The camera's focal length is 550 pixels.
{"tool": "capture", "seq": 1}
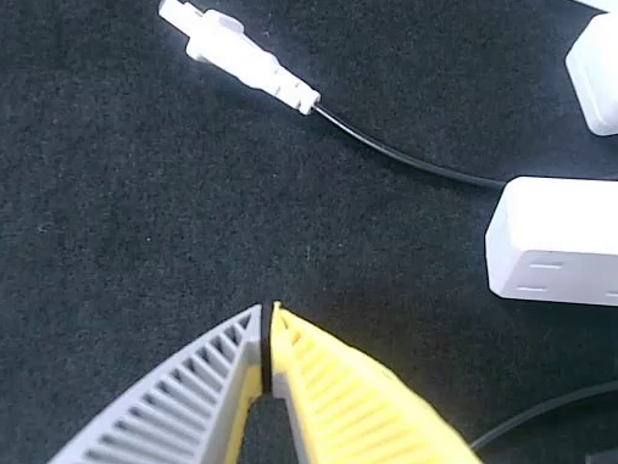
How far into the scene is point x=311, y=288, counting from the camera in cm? 15.3 cm
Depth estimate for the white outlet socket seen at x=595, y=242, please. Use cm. 12.6 cm
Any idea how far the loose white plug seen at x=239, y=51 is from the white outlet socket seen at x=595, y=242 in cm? 10.3 cm
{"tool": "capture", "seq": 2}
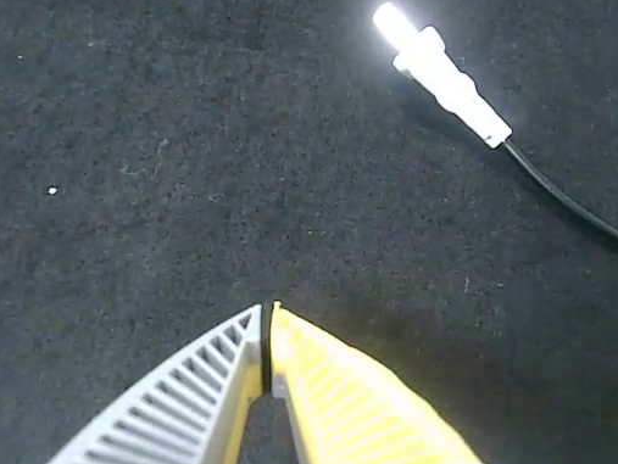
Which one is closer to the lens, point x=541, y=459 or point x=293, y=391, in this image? point x=293, y=391
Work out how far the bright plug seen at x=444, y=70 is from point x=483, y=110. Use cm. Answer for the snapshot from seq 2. 1.6 cm
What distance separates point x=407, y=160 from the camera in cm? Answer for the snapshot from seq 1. 16.0 cm
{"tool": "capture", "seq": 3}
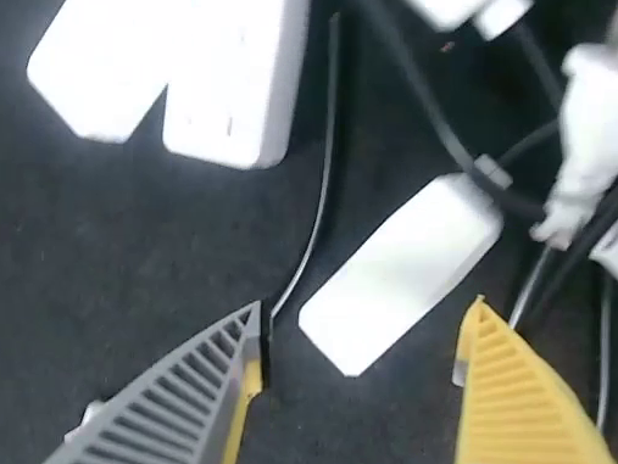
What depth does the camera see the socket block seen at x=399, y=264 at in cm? 12.5 cm
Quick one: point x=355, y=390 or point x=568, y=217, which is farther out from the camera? point x=355, y=390
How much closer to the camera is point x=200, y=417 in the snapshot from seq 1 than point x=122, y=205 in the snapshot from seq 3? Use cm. 8.9 cm
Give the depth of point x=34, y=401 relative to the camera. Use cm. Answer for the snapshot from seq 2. 14.9 cm
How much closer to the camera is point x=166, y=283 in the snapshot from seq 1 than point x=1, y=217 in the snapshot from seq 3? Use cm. 4.6 cm
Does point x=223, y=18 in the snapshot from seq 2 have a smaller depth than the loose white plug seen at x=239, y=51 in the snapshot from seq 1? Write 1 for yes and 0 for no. 0
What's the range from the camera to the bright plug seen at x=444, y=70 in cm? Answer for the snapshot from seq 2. 15.8 cm
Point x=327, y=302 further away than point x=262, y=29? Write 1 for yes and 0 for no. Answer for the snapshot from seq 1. 0
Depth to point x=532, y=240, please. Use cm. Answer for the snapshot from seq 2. 16.0 cm
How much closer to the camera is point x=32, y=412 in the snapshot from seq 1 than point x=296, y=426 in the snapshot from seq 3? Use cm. 2.8 cm
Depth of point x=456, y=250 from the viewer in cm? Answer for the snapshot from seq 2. 15.9 cm
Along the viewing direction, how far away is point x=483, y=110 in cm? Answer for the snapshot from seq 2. 16.0 cm
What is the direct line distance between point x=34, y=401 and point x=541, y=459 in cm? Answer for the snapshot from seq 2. 13.4 cm
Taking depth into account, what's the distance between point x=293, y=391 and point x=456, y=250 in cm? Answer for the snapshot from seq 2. 7.5 cm
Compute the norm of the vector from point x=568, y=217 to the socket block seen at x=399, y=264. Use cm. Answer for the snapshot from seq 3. 3.6 cm
